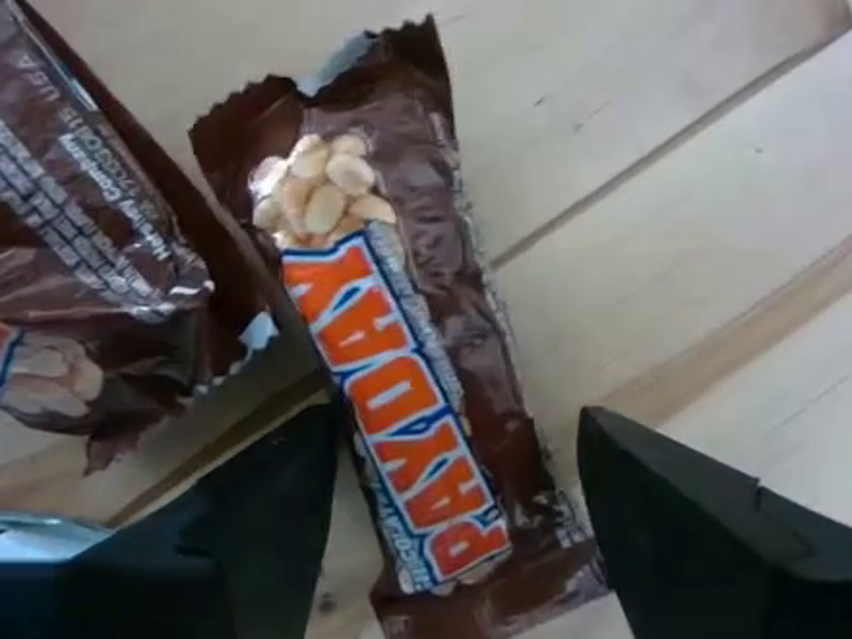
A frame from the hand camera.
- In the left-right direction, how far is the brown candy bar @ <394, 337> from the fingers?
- 0.4 in to the left.
